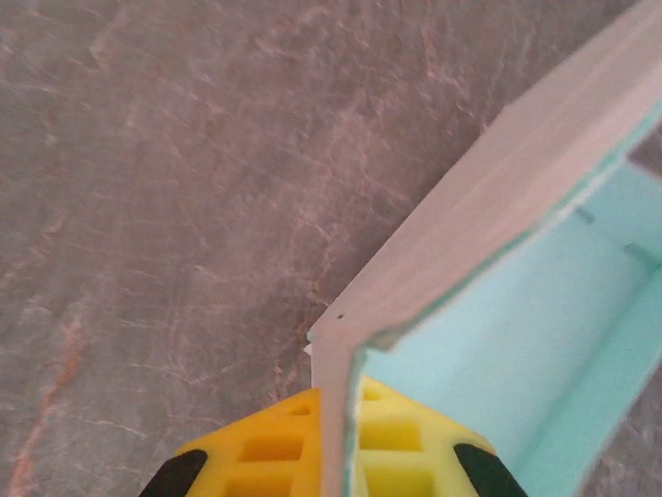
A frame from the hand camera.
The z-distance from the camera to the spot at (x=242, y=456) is 6.6cm.
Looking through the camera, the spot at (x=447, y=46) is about 24.1cm away.
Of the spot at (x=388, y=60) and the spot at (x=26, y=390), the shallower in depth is the spot at (x=26, y=390).
